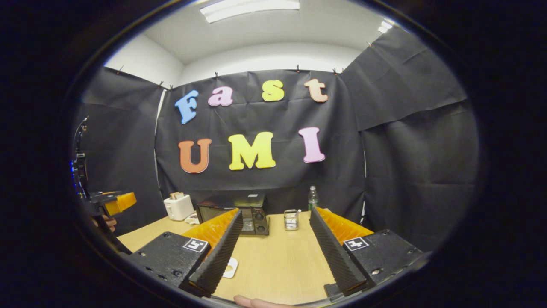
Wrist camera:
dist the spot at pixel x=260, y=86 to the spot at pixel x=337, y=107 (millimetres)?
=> Around 729 mm, point to point.
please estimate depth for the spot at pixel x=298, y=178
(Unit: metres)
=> About 0.997 m.
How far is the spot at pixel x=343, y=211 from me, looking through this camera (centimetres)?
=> The spot at pixel x=343, y=211 sits about 95.5 cm away.
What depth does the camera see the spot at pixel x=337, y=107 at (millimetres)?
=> Around 1040 mm.
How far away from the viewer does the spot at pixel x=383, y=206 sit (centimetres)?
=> Maybe 69.7 cm.
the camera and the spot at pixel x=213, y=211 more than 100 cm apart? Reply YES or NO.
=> NO.
